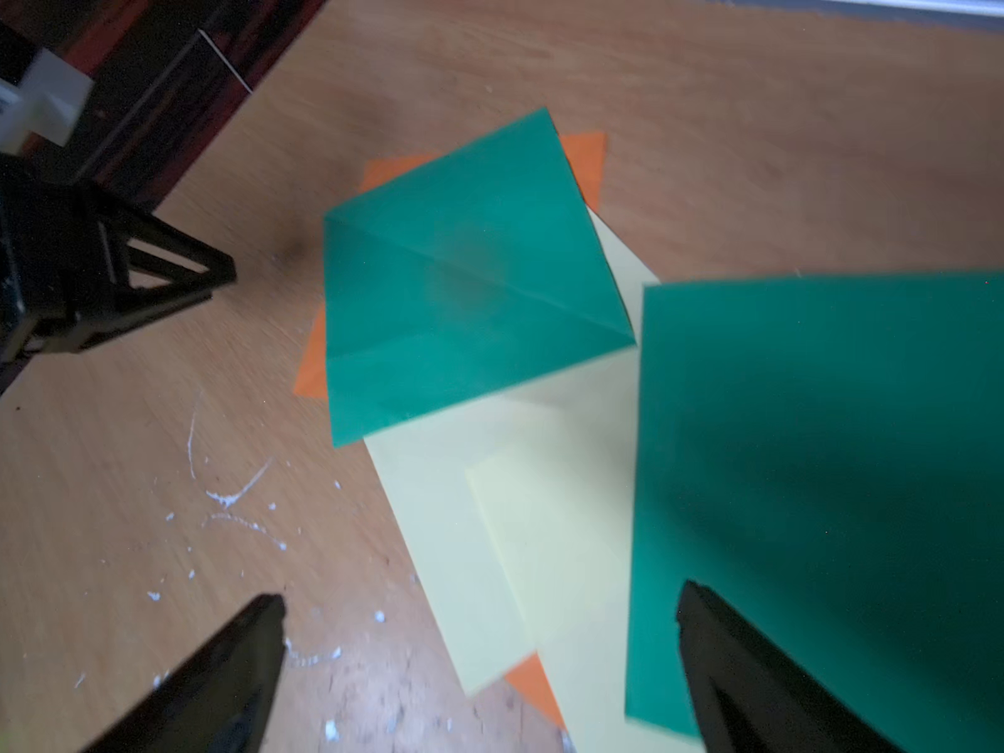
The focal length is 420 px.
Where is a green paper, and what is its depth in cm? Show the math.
Position in the image: (474, 296)
Endpoints: (327, 318), (592, 225)
Span in pixels = √((592 − 327)² + (318 − 225)²) = 281 px
Actual span ≈ 18.8 cm
Distance = focal length × actual span ÷ span in pixels = 420 × 18.8 ÷ 281 = 28.1 cm
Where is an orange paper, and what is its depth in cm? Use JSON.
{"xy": [583, 145], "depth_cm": 27.8}
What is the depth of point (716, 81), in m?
0.261
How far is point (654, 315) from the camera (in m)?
0.223
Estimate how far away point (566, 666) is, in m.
0.184
